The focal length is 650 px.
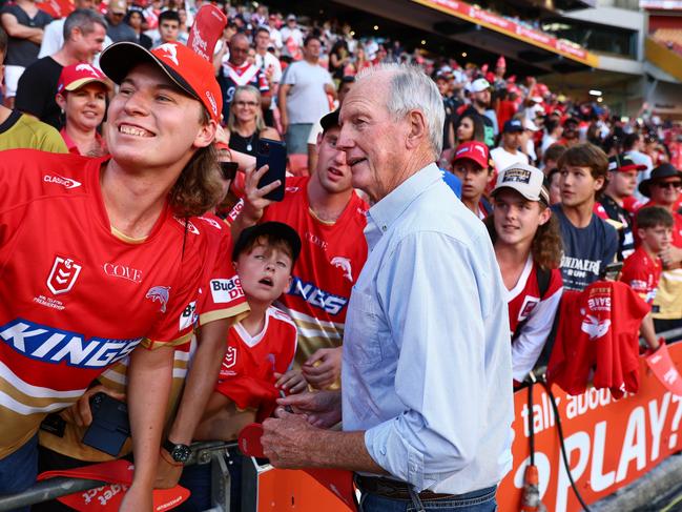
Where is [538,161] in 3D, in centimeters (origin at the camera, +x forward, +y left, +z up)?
(1457, -443, 212)

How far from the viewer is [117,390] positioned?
2309 mm

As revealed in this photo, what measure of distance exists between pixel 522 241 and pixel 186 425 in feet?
7.33

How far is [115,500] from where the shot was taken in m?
2.20

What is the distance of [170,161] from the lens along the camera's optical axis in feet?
6.66

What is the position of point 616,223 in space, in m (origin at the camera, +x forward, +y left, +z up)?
(5.71, -2.42, 0.29)

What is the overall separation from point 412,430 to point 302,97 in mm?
7430

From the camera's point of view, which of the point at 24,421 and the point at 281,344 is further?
the point at 281,344

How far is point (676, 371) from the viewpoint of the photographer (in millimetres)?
4523

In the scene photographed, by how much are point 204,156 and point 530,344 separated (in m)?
2.31

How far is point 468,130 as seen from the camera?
8109mm

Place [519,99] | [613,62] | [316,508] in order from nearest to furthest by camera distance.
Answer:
1. [316,508]
2. [519,99]
3. [613,62]

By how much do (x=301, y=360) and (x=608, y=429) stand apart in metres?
2.34

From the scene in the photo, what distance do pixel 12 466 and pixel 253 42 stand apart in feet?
42.3

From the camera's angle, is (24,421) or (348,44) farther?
(348,44)

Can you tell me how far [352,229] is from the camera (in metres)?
3.36

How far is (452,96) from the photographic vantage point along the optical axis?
16.5 metres

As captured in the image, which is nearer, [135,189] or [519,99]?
[135,189]

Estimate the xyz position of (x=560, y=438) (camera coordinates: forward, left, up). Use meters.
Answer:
(3.91, -1.32, -1.10)

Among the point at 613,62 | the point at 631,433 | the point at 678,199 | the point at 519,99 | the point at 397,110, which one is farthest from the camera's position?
the point at 613,62

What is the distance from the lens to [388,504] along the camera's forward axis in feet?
6.16

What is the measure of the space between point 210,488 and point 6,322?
3.41 feet

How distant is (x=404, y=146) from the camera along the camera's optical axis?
5.97ft
